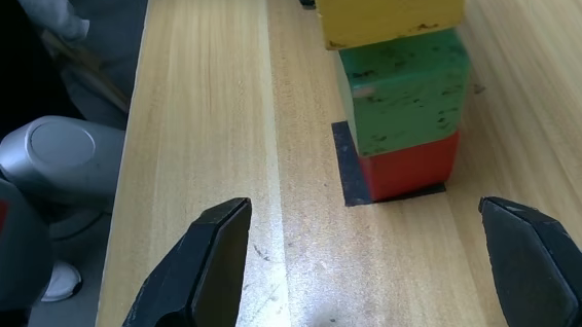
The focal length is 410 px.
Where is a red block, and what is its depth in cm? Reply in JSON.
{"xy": [408, 170], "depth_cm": 18.2}
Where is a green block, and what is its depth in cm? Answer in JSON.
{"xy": [406, 88], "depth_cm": 13.8}
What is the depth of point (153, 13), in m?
0.31
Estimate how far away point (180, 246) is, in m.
0.10
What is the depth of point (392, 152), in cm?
16.9
